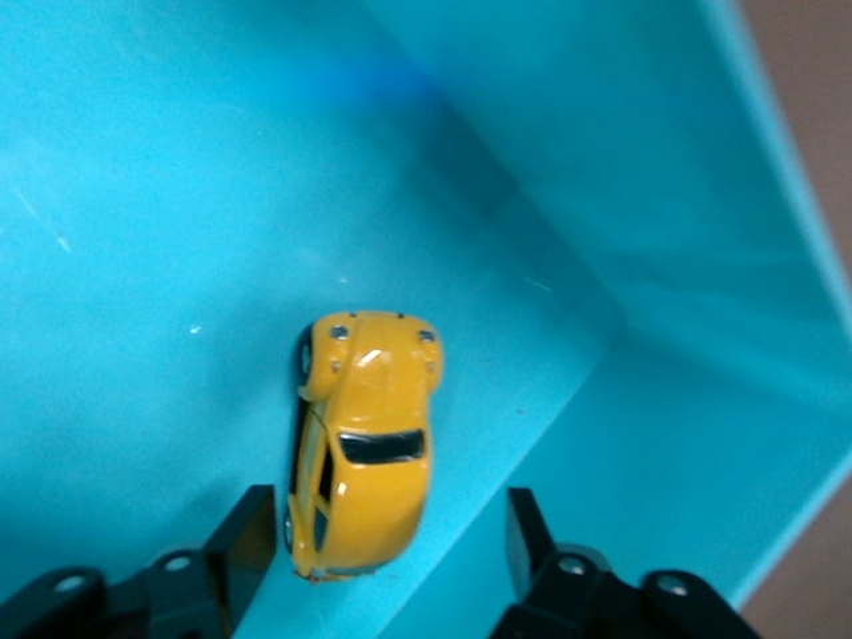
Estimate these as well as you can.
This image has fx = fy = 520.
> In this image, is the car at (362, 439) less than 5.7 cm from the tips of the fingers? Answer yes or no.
Yes.
